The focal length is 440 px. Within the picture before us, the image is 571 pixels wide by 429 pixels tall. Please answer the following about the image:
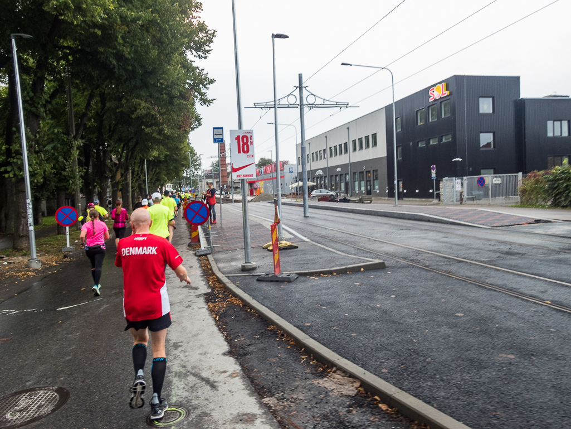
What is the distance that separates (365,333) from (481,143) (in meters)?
35.4

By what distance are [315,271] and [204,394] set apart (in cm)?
525

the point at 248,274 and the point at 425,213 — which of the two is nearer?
the point at 248,274

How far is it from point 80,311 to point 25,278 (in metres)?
5.07

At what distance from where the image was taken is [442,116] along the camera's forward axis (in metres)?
38.1

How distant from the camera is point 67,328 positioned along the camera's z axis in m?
6.37

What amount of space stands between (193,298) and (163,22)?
12378 millimetres

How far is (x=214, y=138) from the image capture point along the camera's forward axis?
16078mm

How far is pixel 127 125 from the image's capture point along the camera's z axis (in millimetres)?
23188

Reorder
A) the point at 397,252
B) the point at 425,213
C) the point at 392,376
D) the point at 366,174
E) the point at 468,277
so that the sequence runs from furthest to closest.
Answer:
the point at 366,174 → the point at 425,213 → the point at 397,252 → the point at 468,277 → the point at 392,376

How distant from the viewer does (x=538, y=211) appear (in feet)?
69.3

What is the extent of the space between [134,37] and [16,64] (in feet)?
13.1

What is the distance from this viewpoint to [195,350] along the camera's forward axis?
5.18 meters

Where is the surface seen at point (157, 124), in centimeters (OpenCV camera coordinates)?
(-646, -457, 2220)

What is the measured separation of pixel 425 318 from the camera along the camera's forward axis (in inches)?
226

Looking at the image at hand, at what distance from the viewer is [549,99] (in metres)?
36.6

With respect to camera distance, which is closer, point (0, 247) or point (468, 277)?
point (468, 277)

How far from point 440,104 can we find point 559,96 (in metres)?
11.1

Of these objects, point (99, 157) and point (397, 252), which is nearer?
point (397, 252)

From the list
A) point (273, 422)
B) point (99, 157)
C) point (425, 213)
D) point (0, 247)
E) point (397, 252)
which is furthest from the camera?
point (99, 157)

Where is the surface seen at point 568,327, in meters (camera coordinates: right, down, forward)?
(3.33, 1.32, 5.16)

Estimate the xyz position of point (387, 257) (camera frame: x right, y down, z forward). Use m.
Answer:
(2.49, 1.05, 10.70)

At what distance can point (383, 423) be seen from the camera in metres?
3.32
